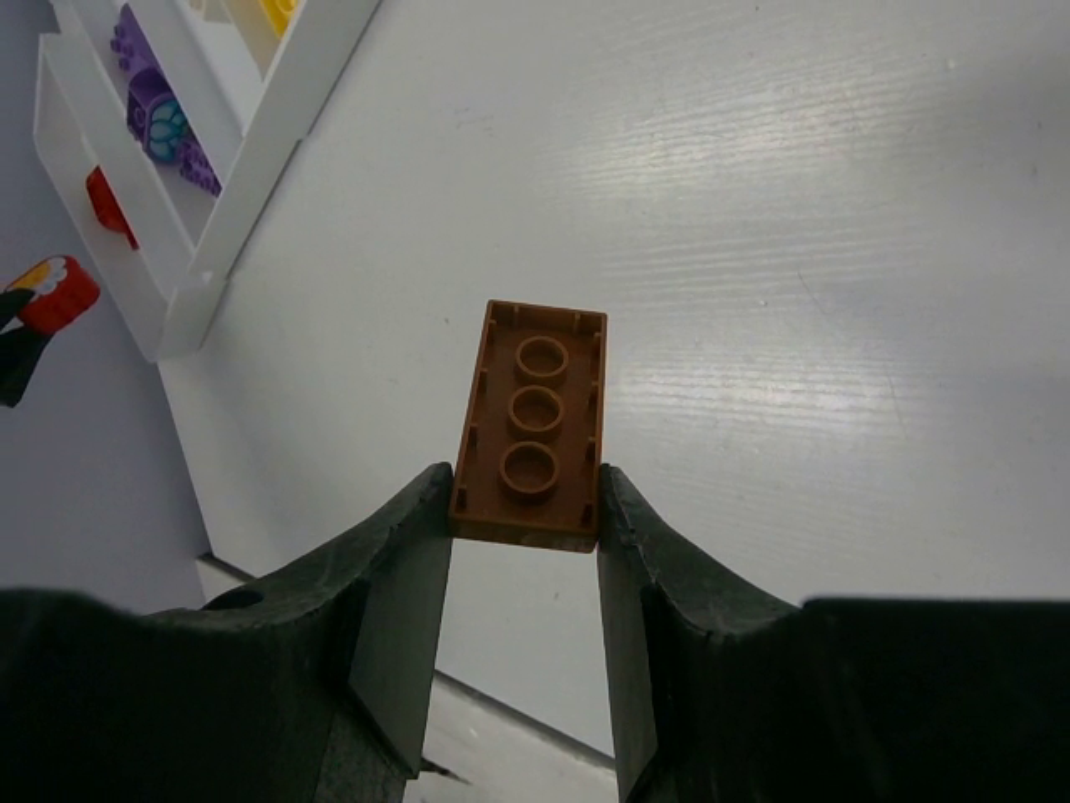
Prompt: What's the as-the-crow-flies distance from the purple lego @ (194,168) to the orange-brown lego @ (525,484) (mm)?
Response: 467 mm

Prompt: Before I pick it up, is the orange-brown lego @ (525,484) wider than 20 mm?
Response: yes

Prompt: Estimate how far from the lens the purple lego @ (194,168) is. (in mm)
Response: 486 mm

